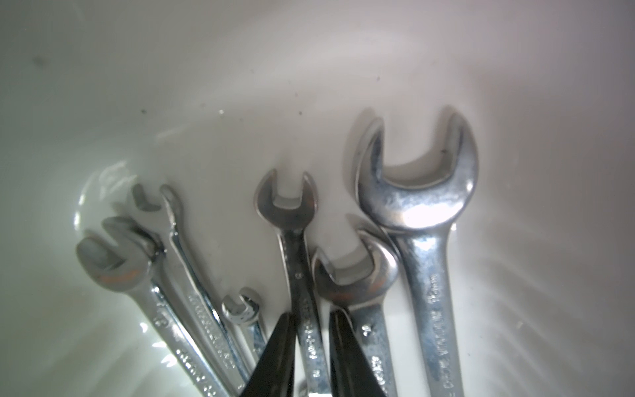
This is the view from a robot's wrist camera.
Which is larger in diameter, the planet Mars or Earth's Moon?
Mars is larger in diameter than Earth's Moon.
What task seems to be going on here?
Picking up a wrench
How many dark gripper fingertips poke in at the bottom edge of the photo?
Two fingertips
In terms of depth, which comes first from the camera: the spot at pixel (399, 348) or the box @ (309, 68)?
the box @ (309, 68)
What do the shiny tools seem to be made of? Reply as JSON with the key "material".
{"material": "metal"}
Estimate the real-world distance between the box @ (309, 68) and the spot at pixel (73, 270). Report lengths in inches.
4.0in
